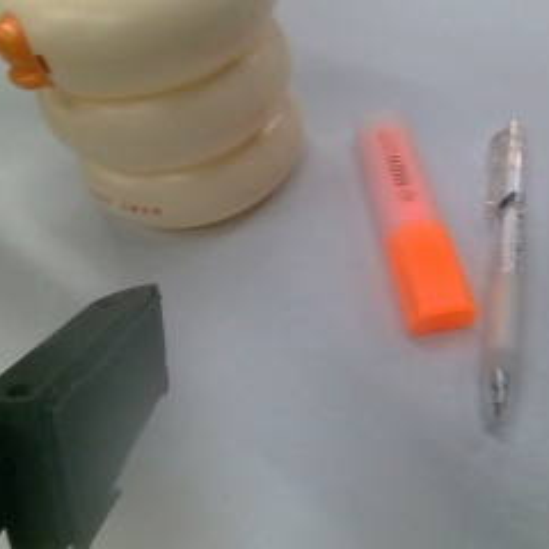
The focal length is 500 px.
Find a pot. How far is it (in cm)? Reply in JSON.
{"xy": [163, 108], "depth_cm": 16.9}
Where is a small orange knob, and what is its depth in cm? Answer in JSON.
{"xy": [17, 51], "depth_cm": 14.9}
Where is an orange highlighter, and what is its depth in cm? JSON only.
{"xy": [417, 241], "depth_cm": 18.2}
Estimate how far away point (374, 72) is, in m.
0.282
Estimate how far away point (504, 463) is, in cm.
14.5
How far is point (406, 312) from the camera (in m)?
0.171
